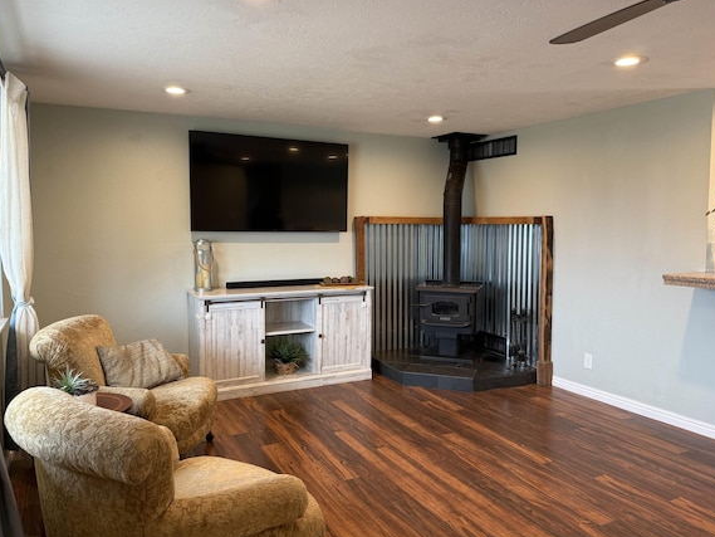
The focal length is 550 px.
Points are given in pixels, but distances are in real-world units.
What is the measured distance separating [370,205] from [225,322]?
2.00 m

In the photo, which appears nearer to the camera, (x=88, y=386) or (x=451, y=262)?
(x=88, y=386)

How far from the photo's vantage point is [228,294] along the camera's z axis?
15.2 ft

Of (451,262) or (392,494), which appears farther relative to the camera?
(451,262)

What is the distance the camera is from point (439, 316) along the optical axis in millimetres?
5409

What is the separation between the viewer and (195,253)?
16.1 feet

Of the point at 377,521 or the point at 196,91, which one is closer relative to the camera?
the point at 377,521

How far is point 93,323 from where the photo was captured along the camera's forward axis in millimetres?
3521

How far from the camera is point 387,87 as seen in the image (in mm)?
3756

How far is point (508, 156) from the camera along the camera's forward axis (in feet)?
18.3

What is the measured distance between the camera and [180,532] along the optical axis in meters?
1.76

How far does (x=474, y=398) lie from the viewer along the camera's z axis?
4670 mm

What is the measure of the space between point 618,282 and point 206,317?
337 centimetres

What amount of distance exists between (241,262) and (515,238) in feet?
8.72

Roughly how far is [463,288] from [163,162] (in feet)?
9.76

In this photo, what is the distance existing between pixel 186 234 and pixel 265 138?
1132 millimetres

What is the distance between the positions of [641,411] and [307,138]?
376 cm

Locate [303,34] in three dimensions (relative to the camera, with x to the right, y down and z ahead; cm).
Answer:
(-26, -115, 272)

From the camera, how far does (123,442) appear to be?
1.65 m

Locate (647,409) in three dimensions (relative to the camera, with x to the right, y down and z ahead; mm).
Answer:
(2240, 1086, 4213)

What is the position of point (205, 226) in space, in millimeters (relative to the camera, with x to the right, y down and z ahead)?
(-1339, -366, 4902)

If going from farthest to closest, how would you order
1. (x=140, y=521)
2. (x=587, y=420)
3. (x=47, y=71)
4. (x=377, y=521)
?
(x=587, y=420)
(x=47, y=71)
(x=377, y=521)
(x=140, y=521)

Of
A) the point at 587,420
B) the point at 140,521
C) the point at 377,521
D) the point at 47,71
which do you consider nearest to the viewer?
the point at 140,521
